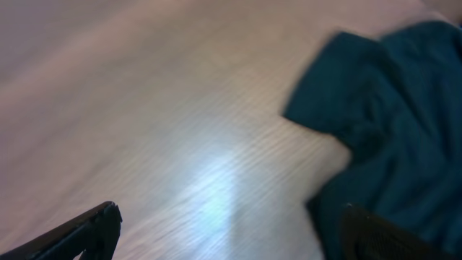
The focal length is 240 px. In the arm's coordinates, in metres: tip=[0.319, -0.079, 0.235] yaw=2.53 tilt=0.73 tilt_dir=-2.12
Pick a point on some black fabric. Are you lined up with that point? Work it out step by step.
Black fabric: at (377, 96)
Where the gripper would land if lowered straight down: (239, 205)
Gap right in the image ~ 0.214 m
Gap up in the image ~ 0.158 m
Image right, in the arm's axes = (cos(yaw), sin(yaw)) = (cos(2.53), sin(2.53)) = (-0.819, 0.574)
Image up, in the arm's axes = (-sin(yaw), cos(yaw)) = (-0.574, -0.819)
Move = gap right * image right + gap up * image up = 0.214 * (-0.819, 0.574) + 0.158 * (-0.574, -0.819) = (-0.266, -0.007) m
Goal = tip + move = (0.319, -0.079) + (-0.266, -0.007) = (0.053, -0.086) m
Length of the move = sqrt((-0.266)**2 + (-0.007)**2) = 0.266 m
Lined up (within 0.02 m)? 0.266 >= 0.02, so no
